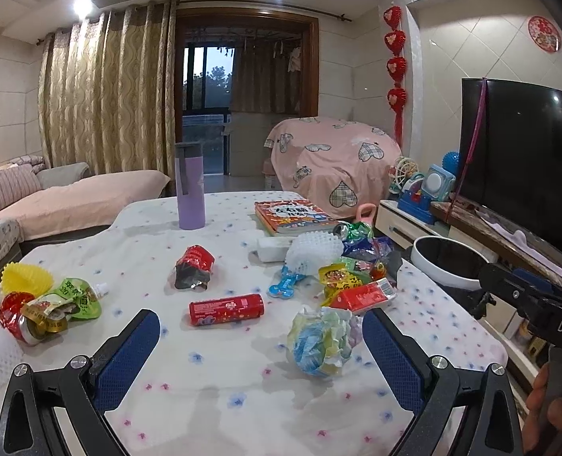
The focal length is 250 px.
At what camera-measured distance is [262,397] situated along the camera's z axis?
0.19m

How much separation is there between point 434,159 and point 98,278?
191.3cm

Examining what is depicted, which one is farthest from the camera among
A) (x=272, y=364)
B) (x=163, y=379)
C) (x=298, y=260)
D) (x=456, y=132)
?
(x=456, y=132)

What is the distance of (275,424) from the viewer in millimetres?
161

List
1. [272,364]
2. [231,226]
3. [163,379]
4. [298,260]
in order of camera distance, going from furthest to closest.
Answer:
1. [231,226]
2. [298,260]
3. [272,364]
4. [163,379]

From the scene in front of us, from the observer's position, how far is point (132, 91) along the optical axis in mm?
1747

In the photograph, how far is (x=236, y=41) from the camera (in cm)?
259.4

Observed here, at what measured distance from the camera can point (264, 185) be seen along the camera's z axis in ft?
10.67

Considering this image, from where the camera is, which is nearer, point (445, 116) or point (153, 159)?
point (445, 116)

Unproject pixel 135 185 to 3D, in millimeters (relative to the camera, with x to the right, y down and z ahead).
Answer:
(-1003, -307, 1472)

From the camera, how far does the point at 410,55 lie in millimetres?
1328

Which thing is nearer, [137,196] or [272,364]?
[272,364]

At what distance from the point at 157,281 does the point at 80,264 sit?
0.600 feet

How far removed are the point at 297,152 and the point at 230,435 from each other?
1953 mm

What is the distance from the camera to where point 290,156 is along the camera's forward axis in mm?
2018

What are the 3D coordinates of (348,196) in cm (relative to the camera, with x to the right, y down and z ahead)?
(46.7, -21.7, 165.6)

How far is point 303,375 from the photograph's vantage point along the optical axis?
21.6 centimetres

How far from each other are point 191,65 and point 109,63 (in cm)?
177.4

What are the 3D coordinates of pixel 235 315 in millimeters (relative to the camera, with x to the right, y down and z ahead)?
(-53, 105, 275)

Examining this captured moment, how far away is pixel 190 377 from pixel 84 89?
2730 millimetres

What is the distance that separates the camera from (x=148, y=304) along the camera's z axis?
0.952 ft

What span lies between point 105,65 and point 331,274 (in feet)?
8.72
